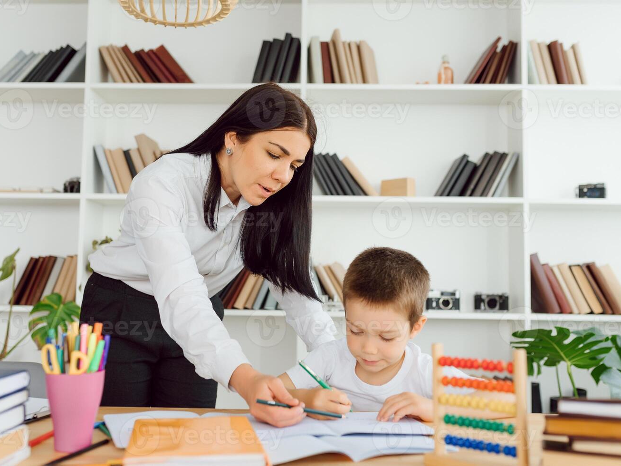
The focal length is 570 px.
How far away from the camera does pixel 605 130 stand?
3140mm

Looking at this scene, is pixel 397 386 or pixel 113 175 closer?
pixel 397 386

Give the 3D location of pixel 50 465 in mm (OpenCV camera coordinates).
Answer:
(-356, 318, 774)

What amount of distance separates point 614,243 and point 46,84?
310cm

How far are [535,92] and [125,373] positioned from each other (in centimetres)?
238

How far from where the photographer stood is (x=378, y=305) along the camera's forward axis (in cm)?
134

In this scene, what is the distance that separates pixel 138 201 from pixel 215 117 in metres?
2.08

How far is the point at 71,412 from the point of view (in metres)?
0.84

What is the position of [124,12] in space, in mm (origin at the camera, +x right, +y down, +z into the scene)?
(-1054, -1246, 3203)

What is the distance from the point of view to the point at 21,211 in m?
3.15

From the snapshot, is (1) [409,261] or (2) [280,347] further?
(2) [280,347]

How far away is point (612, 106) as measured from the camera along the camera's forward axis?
312 cm

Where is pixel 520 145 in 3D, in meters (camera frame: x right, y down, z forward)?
(1.06, -0.44, 2.90)

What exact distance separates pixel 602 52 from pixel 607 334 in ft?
5.03

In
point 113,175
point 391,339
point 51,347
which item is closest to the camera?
point 51,347

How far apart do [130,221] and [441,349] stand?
34.1 inches

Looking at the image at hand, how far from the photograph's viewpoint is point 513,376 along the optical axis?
796mm

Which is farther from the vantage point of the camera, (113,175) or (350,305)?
(113,175)

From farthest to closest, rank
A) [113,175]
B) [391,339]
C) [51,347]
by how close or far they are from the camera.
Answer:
1. [113,175]
2. [391,339]
3. [51,347]

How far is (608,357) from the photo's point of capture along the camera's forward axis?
214 cm

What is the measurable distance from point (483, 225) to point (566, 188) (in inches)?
19.5

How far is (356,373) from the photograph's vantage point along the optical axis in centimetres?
140

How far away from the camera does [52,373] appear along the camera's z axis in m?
0.84
